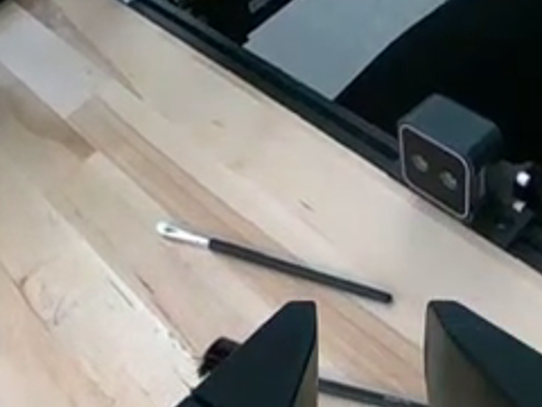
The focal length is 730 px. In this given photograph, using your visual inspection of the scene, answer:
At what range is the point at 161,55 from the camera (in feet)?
1.67

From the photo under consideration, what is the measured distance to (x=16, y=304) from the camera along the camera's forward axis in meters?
0.41

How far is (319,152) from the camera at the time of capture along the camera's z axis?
41.7cm

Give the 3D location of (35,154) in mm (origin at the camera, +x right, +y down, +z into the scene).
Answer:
(-152, -32, 480)

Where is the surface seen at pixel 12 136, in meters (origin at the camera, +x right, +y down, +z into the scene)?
(-0.173, -0.045, 0.498)

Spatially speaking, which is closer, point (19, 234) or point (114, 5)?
point (19, 234)

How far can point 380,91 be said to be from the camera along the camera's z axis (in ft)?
2.08

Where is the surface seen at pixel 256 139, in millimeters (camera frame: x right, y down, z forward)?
(-8, -38, 436)

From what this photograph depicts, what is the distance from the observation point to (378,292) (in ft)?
1.14

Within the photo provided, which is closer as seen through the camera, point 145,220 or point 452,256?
point 452,256

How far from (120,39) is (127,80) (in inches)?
1.80

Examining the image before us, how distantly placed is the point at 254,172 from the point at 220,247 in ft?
0.17

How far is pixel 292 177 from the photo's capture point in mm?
411

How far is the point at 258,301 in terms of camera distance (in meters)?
0.37

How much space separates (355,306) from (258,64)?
0.19m

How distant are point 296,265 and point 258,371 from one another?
0.29m

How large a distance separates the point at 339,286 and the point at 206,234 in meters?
0.09

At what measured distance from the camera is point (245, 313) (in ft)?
1.20

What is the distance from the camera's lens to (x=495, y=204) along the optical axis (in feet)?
1.11

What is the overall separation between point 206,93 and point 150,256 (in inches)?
4.81

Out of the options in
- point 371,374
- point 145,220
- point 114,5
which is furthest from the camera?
point 114,5

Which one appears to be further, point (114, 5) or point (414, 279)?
point (114, 5)

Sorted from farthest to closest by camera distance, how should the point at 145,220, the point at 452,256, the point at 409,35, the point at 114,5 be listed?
the point at 409,35, the point at 114,5, the point at 145,220, the point at 452,256
